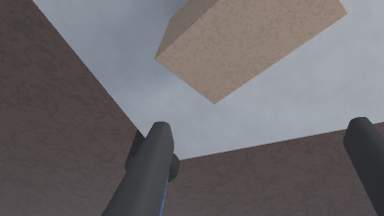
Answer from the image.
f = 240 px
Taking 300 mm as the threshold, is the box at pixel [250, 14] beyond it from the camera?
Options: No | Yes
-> No
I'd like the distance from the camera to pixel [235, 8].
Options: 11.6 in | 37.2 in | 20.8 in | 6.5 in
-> 6.5 in
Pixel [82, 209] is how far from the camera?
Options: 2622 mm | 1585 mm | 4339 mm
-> 2622 mm
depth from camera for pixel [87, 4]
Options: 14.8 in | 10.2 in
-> 10.2 in
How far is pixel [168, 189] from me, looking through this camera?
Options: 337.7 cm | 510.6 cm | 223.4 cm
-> 223.4 cm
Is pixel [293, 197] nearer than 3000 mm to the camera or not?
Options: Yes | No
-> Yes
